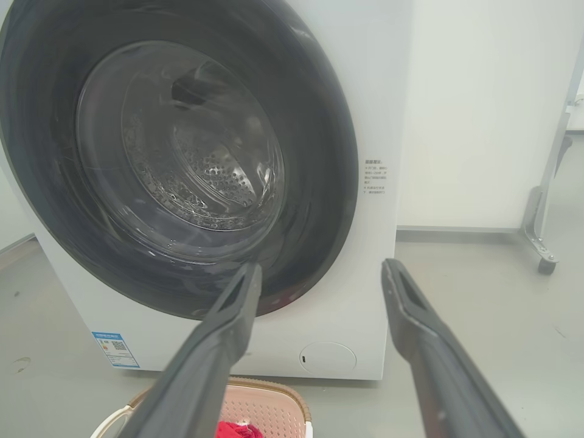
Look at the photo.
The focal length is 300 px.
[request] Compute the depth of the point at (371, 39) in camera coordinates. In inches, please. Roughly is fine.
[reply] 12 in
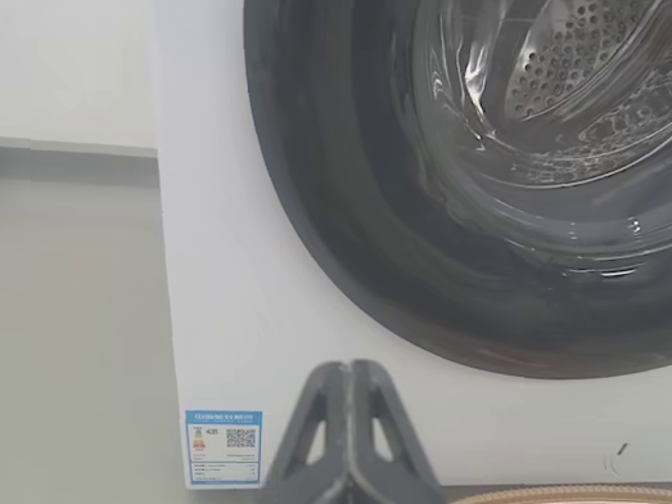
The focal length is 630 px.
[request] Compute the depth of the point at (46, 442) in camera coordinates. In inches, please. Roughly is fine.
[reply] 26 in
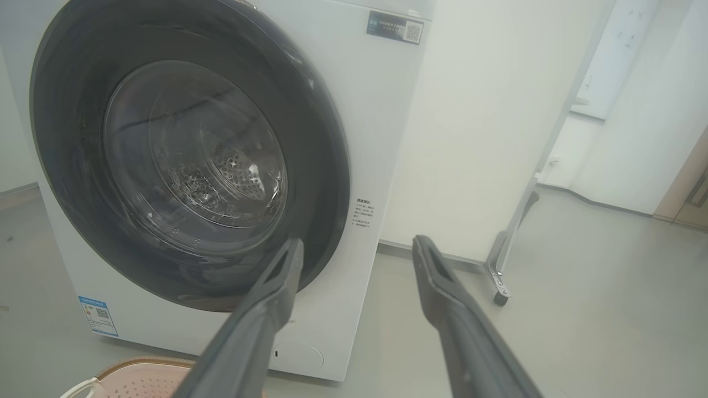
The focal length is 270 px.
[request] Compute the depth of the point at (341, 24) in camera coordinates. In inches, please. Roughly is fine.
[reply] 12 in
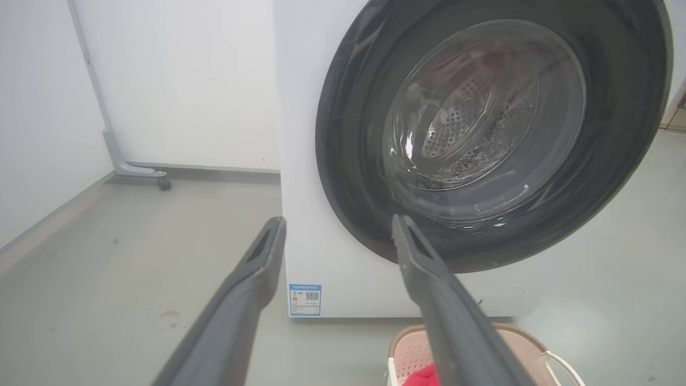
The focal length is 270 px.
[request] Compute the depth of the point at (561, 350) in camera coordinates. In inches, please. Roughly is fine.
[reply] 23 in
